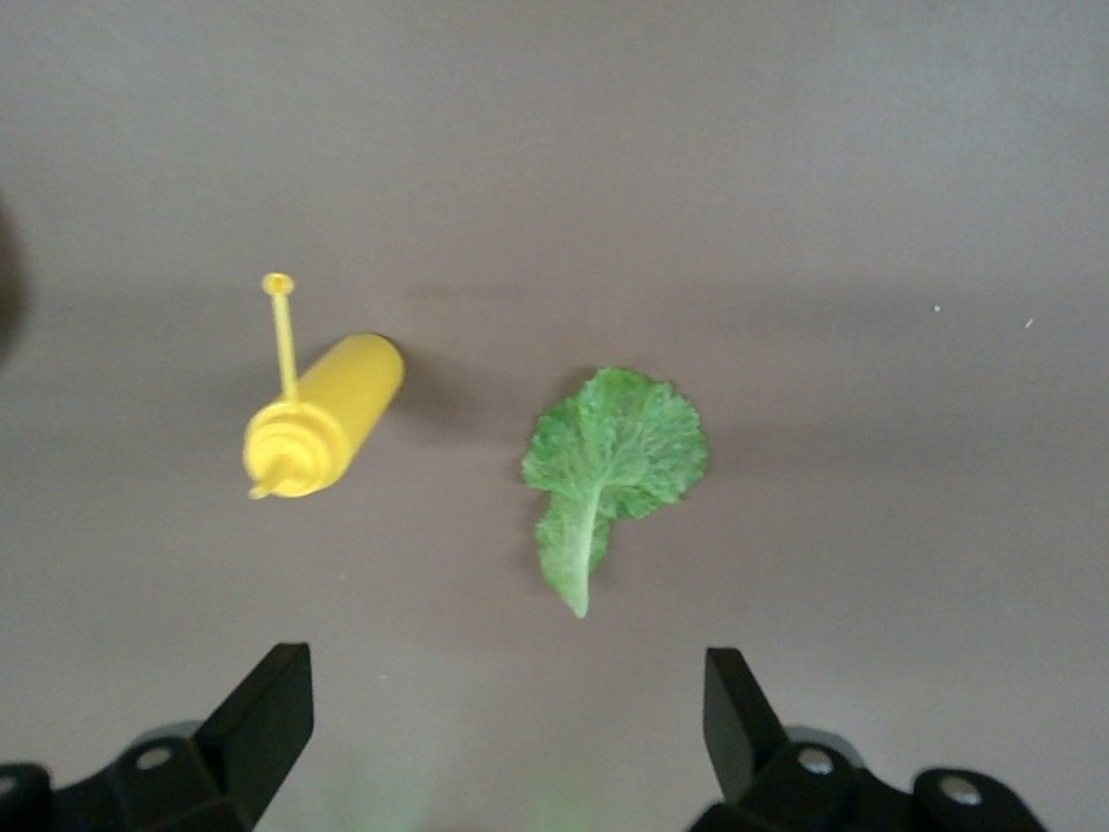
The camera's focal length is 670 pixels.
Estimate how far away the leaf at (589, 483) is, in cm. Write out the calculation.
True size ≈ 14.1 cm
Edge pixels: (540, 542), (672, 386)
Size in pixels = √((672 − 540)² + (542 − 386)²) = 204 px
Distance = focal length × true size ÷ size in pixels = 670 × 14.1 ÷ 204 = 46.3 cm
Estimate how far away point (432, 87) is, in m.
0.39
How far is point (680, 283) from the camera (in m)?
0.43
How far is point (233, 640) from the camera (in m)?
0.52
